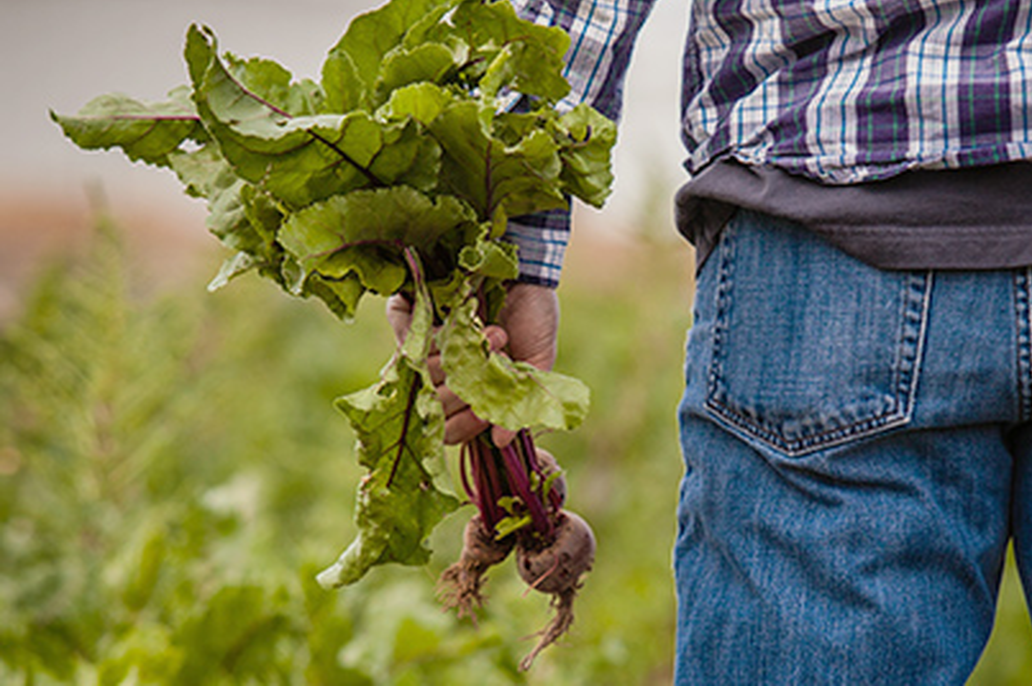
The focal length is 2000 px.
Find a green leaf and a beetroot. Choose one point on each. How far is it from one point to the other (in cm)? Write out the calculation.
Green leaf: pixel (395, 474), depth ≈ 137.2 cm
Beetroot: pixel (521, 528), depth ≈ 148.5 cm
Difference across the image ≈ 9.4 cm
Depth difference = 148.5 − 137.2 = 11.3 cm
Total distance = √(difference across the image² + depth difference²) = √(9.4² + 11.3²) = 14.7 cm
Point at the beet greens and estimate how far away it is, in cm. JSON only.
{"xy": [393, 221], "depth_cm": 132.7}
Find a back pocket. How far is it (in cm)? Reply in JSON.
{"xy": [810, 339], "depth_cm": 127.1}
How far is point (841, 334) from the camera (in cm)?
125.9
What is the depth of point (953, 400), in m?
1.241
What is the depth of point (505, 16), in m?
1.344
